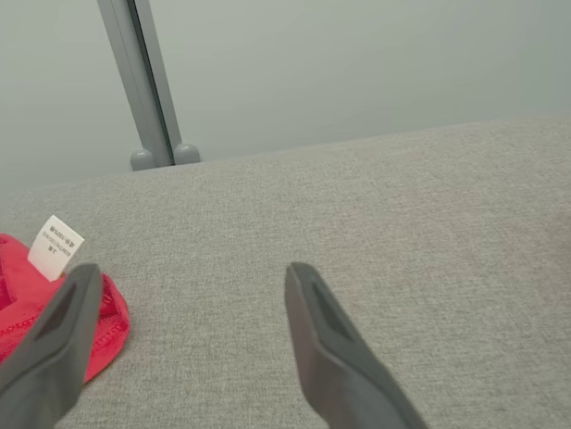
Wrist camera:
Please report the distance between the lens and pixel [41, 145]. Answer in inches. 26.9 in
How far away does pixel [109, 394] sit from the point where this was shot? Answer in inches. 7.3 in
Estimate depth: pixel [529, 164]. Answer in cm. 32.6 cm
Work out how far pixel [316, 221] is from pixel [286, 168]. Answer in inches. 3.4 in
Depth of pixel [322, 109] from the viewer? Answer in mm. 694 mm
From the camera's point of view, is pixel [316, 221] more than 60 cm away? Nope
